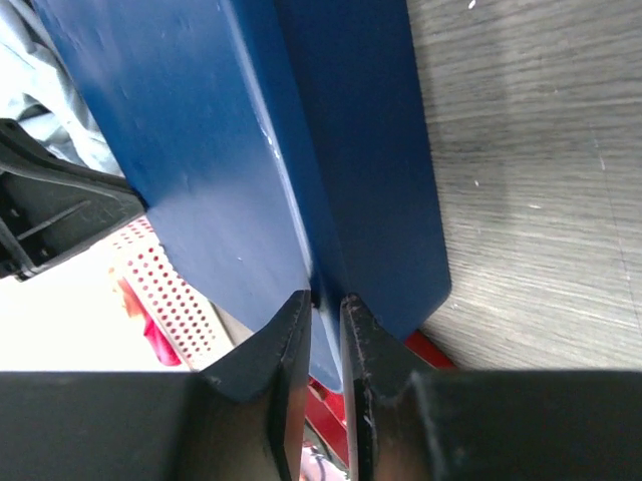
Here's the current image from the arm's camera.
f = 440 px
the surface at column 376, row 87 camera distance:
0.134 m
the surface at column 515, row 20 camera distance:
0.112 m
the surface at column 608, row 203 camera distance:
0.119 m
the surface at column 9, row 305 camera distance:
0.701 m
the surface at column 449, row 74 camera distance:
0.136 m
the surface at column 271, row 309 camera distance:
0.183 m
